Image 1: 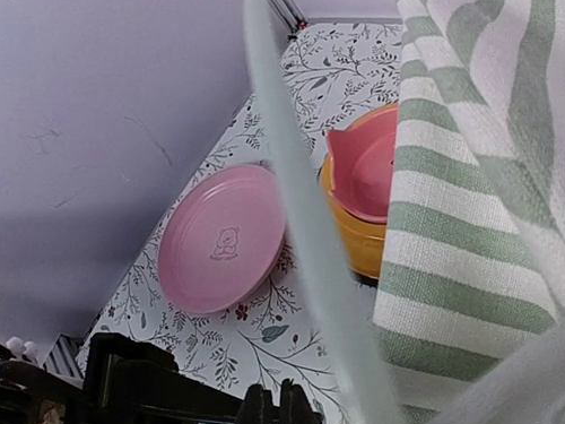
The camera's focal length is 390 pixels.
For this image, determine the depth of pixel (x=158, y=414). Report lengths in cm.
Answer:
13.7 centimetres
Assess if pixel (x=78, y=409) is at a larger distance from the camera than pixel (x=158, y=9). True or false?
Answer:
false
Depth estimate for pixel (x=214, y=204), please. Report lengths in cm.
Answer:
51.2 centimetres
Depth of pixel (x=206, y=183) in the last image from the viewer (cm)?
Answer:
51.9 centimetres
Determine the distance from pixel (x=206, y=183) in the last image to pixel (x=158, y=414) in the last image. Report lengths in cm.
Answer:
40.4 centimetres
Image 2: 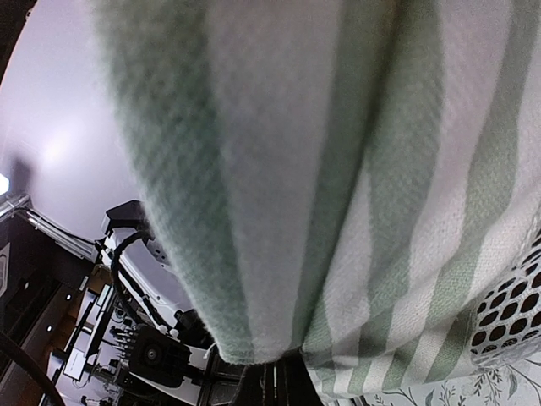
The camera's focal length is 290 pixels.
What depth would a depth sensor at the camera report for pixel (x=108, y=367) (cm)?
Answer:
253.2 centimetres
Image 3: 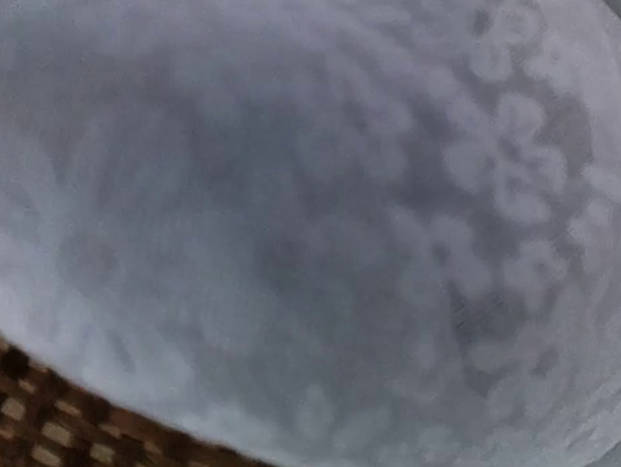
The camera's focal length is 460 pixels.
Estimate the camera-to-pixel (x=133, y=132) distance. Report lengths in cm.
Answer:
4.6 centimetres
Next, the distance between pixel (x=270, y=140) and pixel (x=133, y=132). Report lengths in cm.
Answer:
1.5 centimetres
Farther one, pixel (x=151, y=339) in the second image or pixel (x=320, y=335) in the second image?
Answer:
pixel (x=151, y=339) in the second image
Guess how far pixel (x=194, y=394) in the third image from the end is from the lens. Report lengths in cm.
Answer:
14.2 centimetres
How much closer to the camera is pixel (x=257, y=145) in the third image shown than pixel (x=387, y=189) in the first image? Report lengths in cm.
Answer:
32.3 centimetres
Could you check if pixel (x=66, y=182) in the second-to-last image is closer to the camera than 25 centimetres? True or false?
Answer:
false
